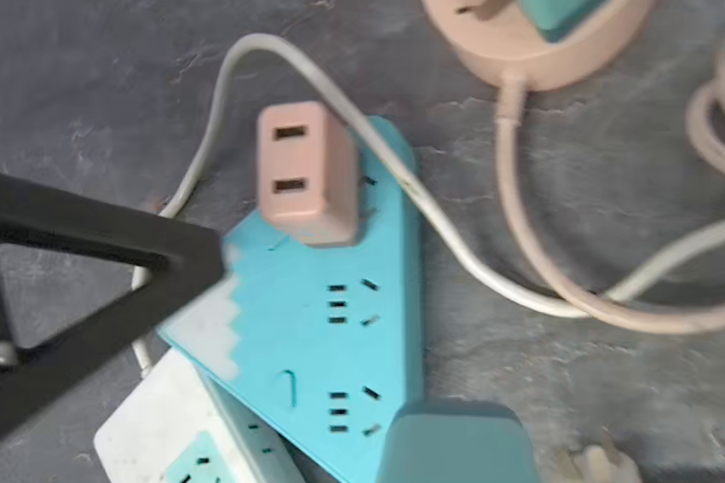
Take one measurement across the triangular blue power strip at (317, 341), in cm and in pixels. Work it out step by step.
True size ≈ 10.4 cm
Edges: (259, 414), (417, 218)
Apparent size = √((417 − 259)² + (414 − 218)²) = 252 px
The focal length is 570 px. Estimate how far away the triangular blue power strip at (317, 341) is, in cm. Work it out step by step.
Distance from the camera = focal length × true size / apparent size = 570 × 10.4 / 252 = 23.5 cm
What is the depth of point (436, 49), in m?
0.273
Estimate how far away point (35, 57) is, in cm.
38.0
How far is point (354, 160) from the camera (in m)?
0.231
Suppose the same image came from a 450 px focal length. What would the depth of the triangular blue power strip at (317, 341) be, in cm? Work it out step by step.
Distance from the camera = focal length × true size / apparent size = 450 × 10.4 / 252 = 18.6 cm
